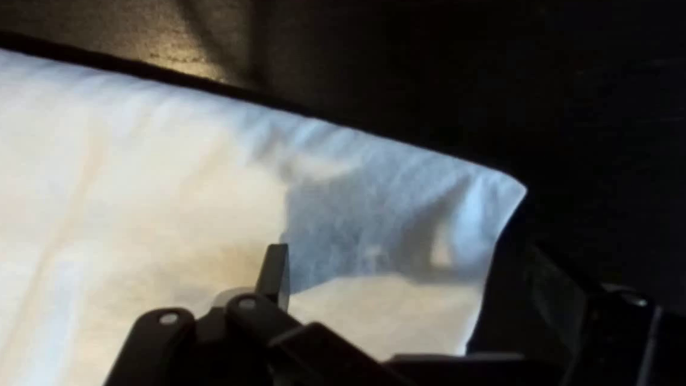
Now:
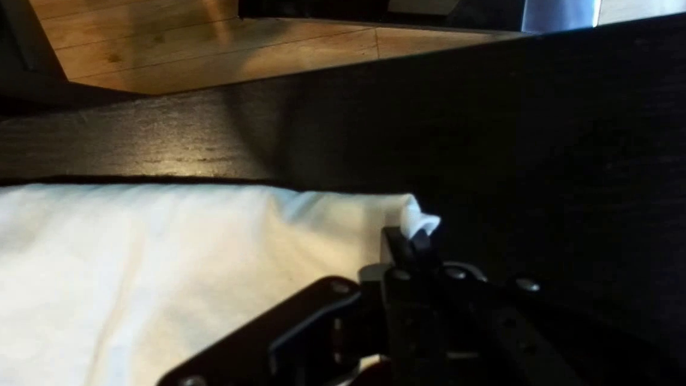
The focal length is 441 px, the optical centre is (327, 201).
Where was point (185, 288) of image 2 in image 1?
[59, 218]
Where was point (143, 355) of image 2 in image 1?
[23, 288]
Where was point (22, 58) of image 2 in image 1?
out of view
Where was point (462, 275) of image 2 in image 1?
on the gripper
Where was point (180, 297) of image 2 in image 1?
[55, 227]
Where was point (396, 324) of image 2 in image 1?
on the gripper
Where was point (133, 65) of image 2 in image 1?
out of view
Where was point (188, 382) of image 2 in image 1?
on the gripper
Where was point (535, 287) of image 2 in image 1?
on the gripper
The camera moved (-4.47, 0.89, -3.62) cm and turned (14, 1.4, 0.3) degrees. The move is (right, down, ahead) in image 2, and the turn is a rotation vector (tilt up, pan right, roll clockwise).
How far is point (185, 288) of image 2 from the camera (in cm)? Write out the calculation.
Same point in image 1: (59, 218)
Lens distortion: small
Corrected for the turn = (59, 218) rotated by (-14, -1.4, -0.3) degrees = (33, 332)
Shift in x = 33 - 185 = -152 px
Pixels from centre = 33 - 327 = -294 px
Depth = (focal length · move right - pixels from centre · move ahead) / shift = (441 · (-4.47) - (-294) · (-3.62)) / (-152) = (-1971.27 - 1064.28) / (-152) = -3035.55 / (-152) = 20.0 cm
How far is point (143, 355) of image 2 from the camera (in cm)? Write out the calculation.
Same point in image 1: (23, 288)
Lens distortion: small
Corrected for the turn = (23, 288) rotated by (-14, -1.4, -0.3) degrees = (-19, 413)
Shift in x = -19 - 143 = -162 px
Pixels from centre = -19 - 327 = -346 px
Depth = (focal length · move right - pixels from centre · move ahead) / shift = (441 · (-4.47) - (-346) · (-3.62)) / (-162) = (-1971.27 - 1252.52) / (-162) = -3223.79 / (-162) = 19.9 cm
